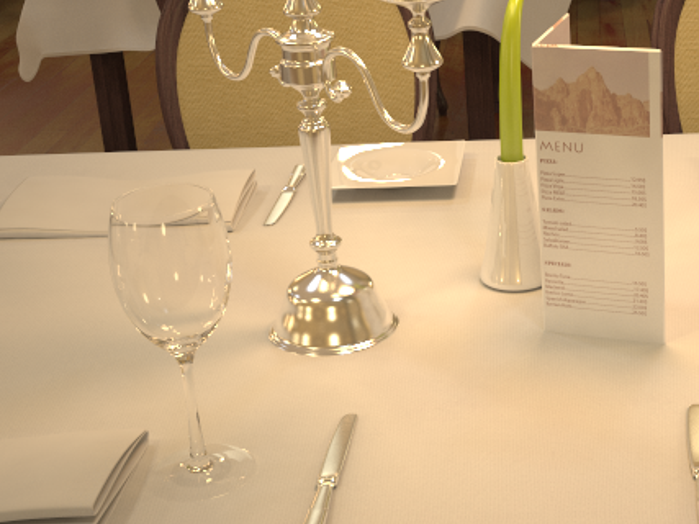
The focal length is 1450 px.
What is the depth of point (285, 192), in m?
1.71
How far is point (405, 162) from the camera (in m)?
1.74
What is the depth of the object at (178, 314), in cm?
109.7
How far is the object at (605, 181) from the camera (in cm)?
132.1
